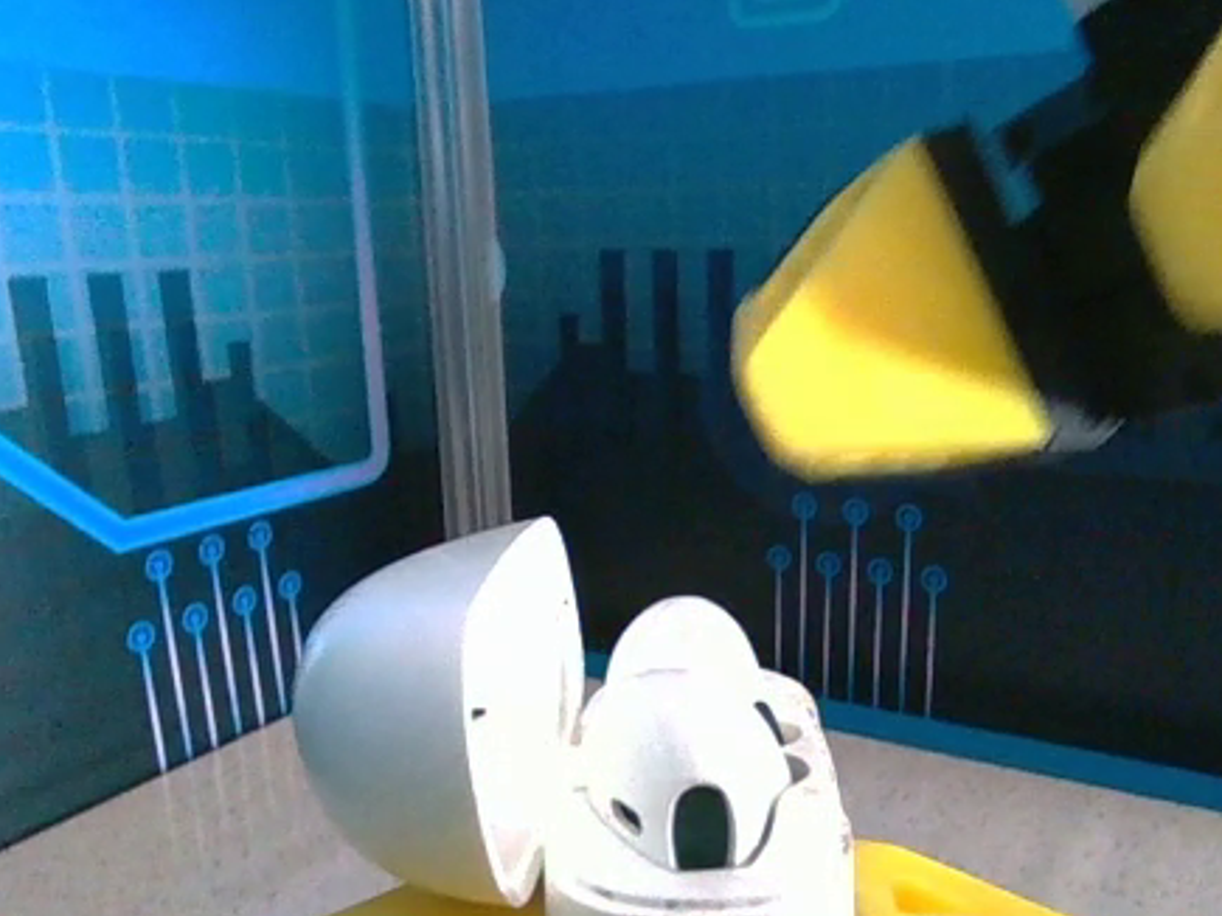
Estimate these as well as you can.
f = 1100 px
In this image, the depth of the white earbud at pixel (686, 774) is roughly 66 millimeters.
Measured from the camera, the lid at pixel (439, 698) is 65 millimeters away.
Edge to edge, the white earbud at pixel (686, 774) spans 13 millimeters.
